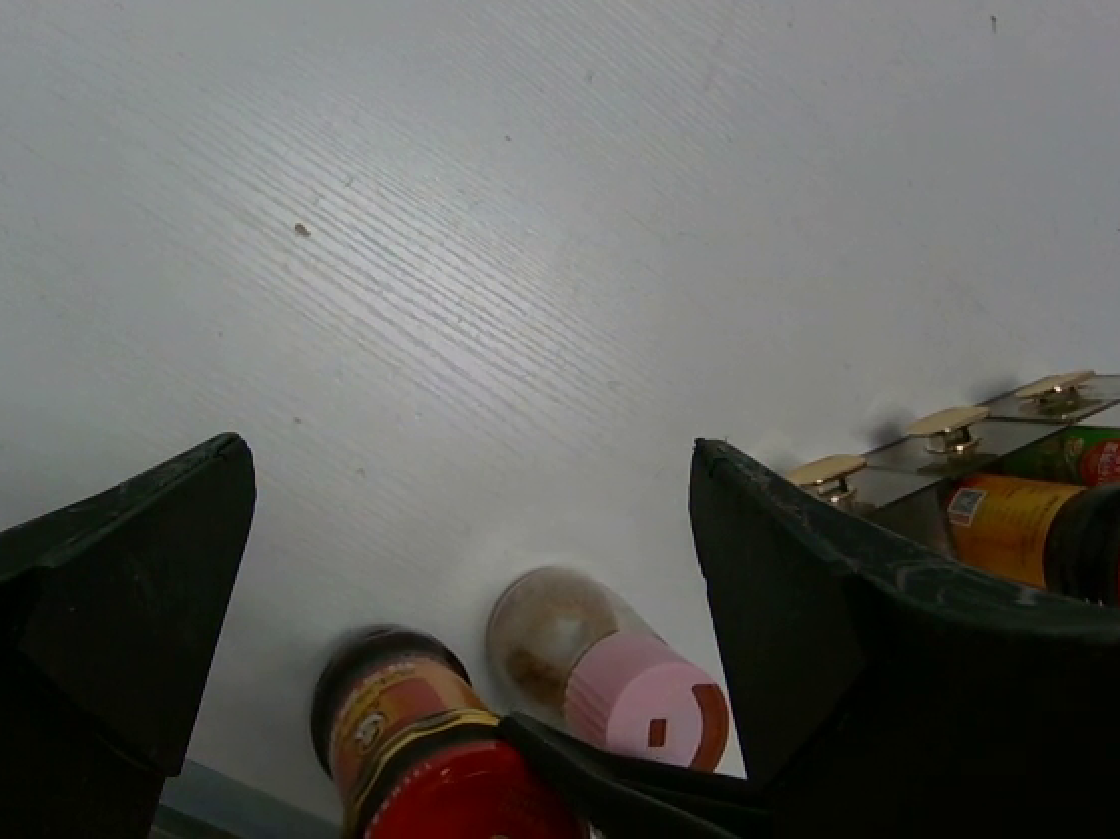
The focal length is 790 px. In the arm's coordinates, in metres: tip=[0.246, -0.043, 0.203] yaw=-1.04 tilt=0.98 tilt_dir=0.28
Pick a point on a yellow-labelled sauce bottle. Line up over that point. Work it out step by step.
Yellow-labelled sauce bottle: pixel (1066, 538)
Going straight down, the gripper lands at: (327, 425)
Offset right in the picture ≈ 0.278 m
Offset up in the picture ≈ -0.045 m
Picture right, in the arm's axes = (cos(yaw), sin(yaw)) = (cos(-1.04), sin(-1.04)) = (0.506, -0.862)
Picture up, in the arm's axes = (-sin(yaw), cos(yaw)) = (0.862, 0.506)
Move = offset right · picture right + offset up · picture up = 0.278 · (0.506, -0.862) + (-0.045) · (0.862, 0.506) = (0.102, -0.262) m
New position = tip + move = (0.246, -0.043) + (0.102, -0.262) = (0.348, -0.305) m
Length of the move = √(0.102² + (-0.262)²) = 0.281 m
Lined up before moving (within 0.02 m)? 0.281 ≥ 0.02, so no
